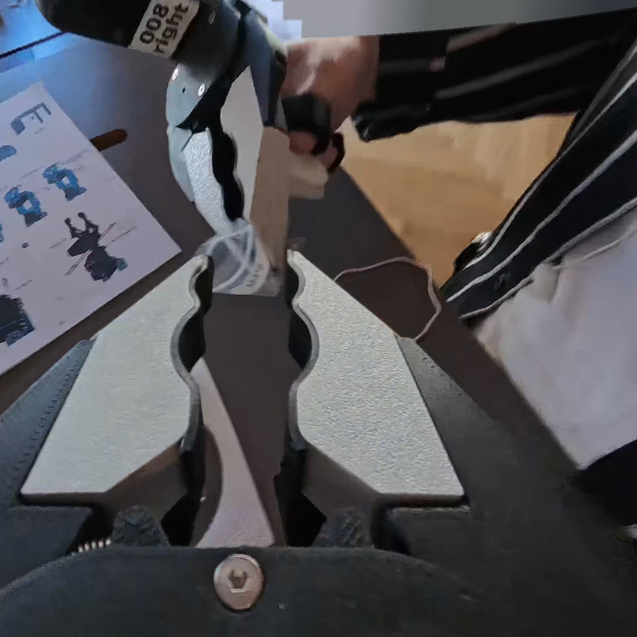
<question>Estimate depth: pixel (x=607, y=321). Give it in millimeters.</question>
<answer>approx. 219 mm</answer>
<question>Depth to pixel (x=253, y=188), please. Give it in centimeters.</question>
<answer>approx. 17.8 cm</answer>
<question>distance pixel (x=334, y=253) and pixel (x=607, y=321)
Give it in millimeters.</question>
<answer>approx. 162 mm</answer>
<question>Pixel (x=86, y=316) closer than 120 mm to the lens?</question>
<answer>no</answer>
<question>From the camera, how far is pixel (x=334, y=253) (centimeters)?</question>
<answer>approx. 31.3 cm</answer>
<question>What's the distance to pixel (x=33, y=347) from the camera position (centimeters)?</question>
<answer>approx. 27.2 cm</answer>
